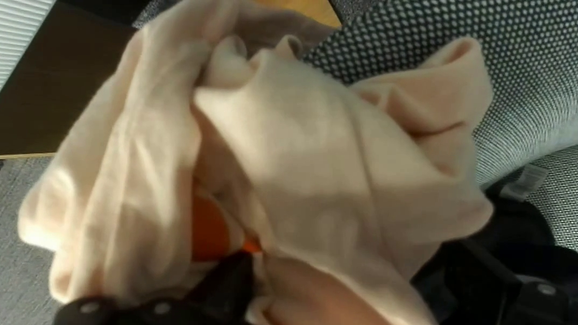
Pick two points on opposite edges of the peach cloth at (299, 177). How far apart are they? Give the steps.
Real span ≈ 13.9 cm
Endpoints: (66, 138), (491, 209)
Apparent span = √((491 − 66)² + (209 − 138)²) = 431 px
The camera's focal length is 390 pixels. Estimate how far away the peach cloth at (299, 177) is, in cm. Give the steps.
Distance from the camera = focal length × real span ÷ apparent span = 390 × 13.9 ÷ 431 = 12.6 cm
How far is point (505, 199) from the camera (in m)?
0.358
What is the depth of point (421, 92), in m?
0.121
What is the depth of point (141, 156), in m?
0.118
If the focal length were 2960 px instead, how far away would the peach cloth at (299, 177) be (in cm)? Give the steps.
Distance from the camera = focal length × real span ÷ apparent span = 2960 × 13.9 ÷ 431 = 95.5 cm
